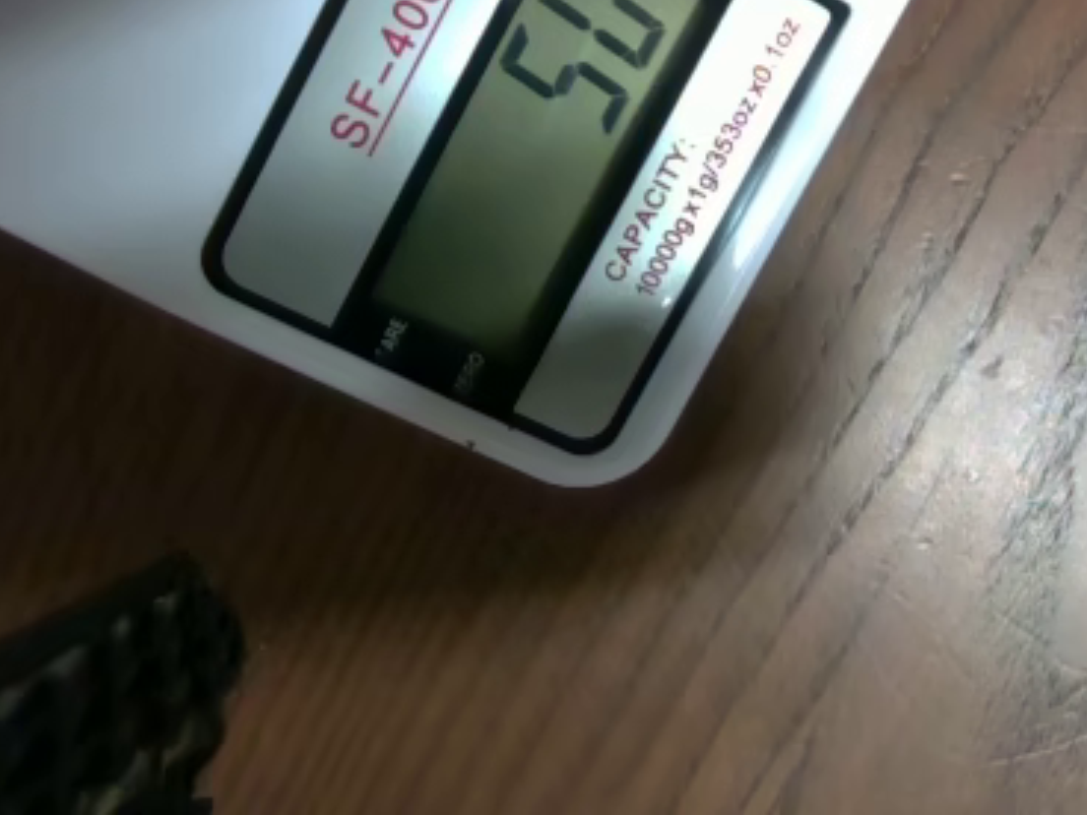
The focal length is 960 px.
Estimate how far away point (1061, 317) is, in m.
0.150
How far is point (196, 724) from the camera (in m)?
0.094
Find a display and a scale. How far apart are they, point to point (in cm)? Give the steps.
Display: at (598, 28), depth ≈ 12.0 cm
Scale: at (406, 90), depth ≈ 11.8 cm
Gap in the image plane ≈ 2.5 cm
Depth gap = 12.0 - 11.8 = 0.2 cm
Distance = √(gap in the image plane² + depth gap²) = √(2.5² + 0.2²) = 2.5 cm
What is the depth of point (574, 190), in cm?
12.4
